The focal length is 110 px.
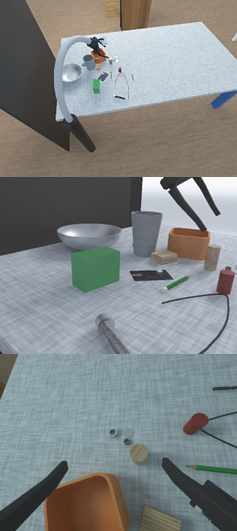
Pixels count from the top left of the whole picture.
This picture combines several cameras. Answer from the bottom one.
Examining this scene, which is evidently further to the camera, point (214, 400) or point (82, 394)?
point (82, 394)

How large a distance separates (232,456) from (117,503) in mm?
216

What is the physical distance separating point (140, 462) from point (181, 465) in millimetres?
94

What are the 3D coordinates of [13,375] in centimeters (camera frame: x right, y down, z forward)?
(-36.2, -23.1, 38.5)

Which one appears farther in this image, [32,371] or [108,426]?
[32,371]

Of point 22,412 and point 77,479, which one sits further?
point 22,412

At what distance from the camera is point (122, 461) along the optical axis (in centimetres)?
23.2

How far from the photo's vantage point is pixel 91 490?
22.4cm

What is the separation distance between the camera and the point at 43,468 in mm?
262

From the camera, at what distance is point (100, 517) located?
20.7 cm

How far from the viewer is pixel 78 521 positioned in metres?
0.21

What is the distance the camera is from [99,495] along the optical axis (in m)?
0.22

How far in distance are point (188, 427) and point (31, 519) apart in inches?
14.25

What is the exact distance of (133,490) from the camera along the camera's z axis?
0.696 feet

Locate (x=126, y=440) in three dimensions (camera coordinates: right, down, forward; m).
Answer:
(0.016, -0.005, 0.240)

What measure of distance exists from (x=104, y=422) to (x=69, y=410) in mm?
108

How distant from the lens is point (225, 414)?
218 mm
